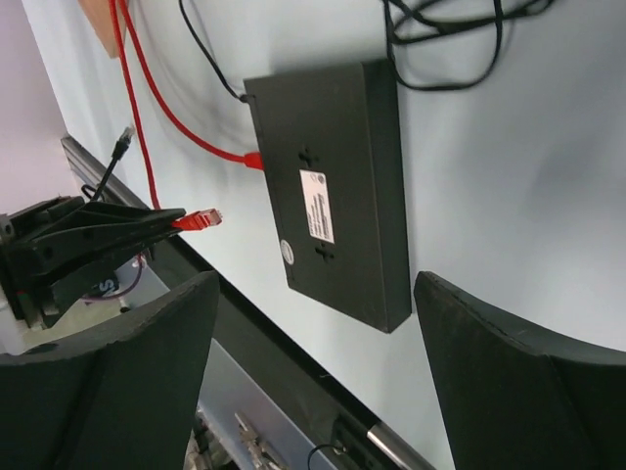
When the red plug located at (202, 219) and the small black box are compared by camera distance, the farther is the red plug.
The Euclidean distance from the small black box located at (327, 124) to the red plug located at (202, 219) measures 137 mm.
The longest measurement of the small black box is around 166 mm.
